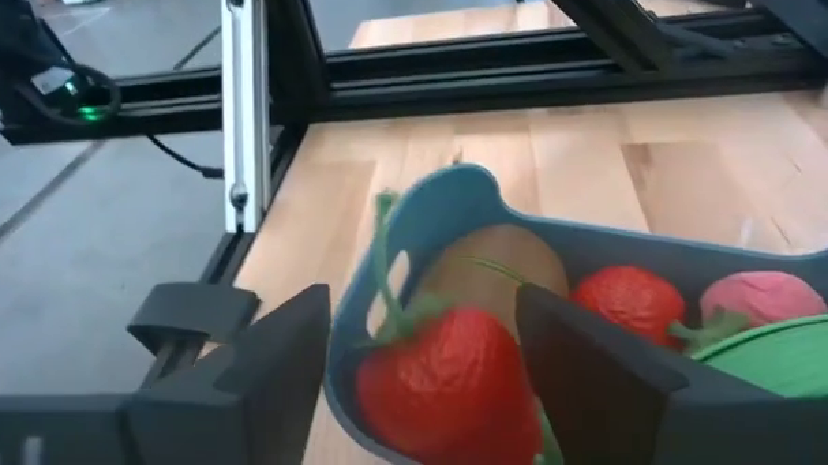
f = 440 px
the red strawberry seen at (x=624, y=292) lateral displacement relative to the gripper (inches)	right by 2.5
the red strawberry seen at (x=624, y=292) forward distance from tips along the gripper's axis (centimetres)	2.6
